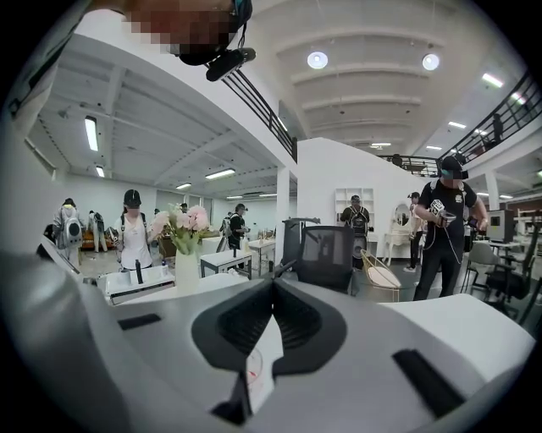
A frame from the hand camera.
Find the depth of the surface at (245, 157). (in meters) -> Approx. 3.31 metres
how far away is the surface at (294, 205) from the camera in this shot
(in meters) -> Approx. 6.47 metres
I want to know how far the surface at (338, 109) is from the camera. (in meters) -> Approx. 4.72 metres
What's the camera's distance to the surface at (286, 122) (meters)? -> Approx. 4.98 metres
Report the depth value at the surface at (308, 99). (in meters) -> Approx. 4.57 metres
